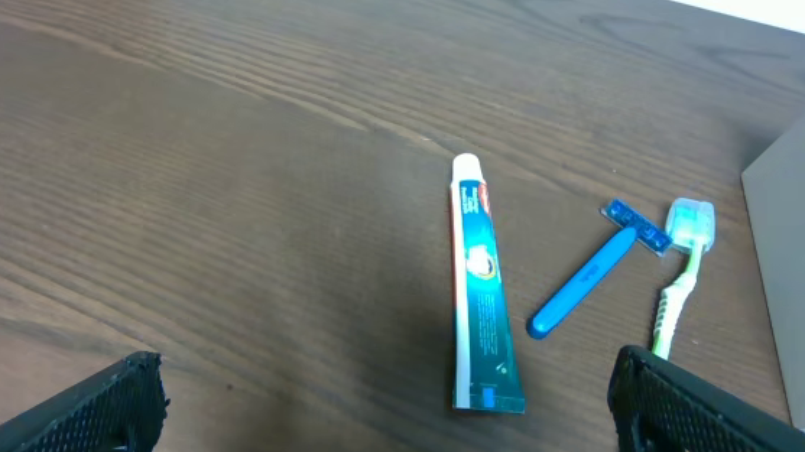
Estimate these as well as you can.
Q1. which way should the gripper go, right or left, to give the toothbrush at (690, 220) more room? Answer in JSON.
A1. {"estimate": "left"}

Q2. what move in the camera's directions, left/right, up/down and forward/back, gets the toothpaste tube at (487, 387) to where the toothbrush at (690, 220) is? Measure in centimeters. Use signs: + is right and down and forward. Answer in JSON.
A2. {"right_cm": 13.9, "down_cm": -7.3, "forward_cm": 7.2}

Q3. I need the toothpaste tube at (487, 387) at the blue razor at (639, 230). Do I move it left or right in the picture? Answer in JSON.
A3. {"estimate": "right"}

